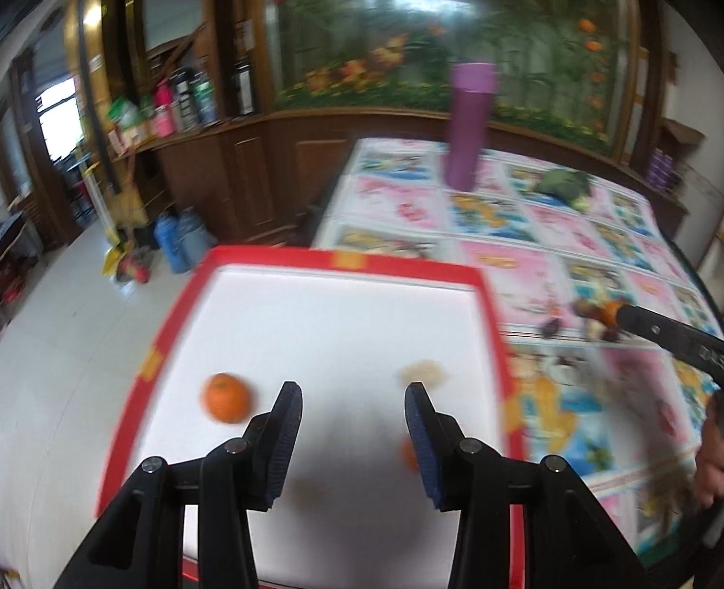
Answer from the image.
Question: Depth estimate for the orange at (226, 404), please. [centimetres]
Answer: Around 15.4 centimetres.

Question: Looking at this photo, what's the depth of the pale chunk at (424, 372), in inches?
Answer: Roughly 8.3 inches from the viewpoint.

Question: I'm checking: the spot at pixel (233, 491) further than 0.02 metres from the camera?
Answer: yes

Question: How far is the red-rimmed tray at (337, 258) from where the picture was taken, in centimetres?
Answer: Depth: 26.4 centimetres.

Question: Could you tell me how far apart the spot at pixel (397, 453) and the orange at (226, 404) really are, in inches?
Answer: They're about 4.3 inches apart.

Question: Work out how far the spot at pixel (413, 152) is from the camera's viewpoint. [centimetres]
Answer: Close to 55.5 centimetres.

